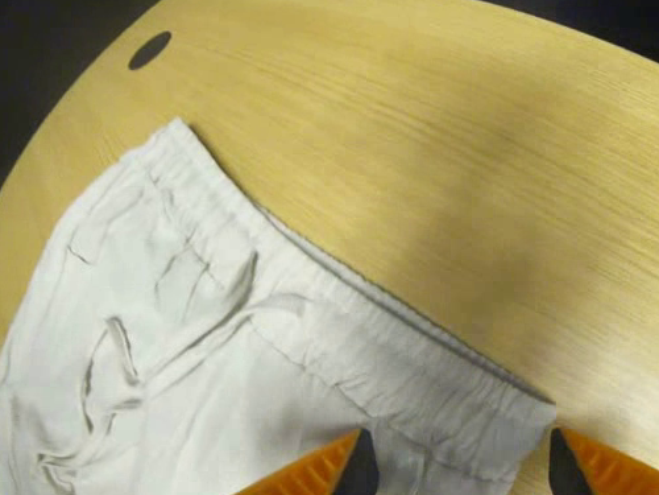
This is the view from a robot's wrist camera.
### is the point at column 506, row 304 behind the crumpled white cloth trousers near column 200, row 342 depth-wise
No

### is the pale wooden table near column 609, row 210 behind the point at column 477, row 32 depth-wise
No

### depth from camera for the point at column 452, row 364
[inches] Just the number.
6.0

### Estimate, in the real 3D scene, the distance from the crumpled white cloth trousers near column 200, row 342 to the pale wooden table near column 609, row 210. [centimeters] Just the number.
19.9

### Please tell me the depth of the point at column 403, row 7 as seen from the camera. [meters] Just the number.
0.242

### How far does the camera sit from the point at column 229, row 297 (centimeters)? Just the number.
19.5

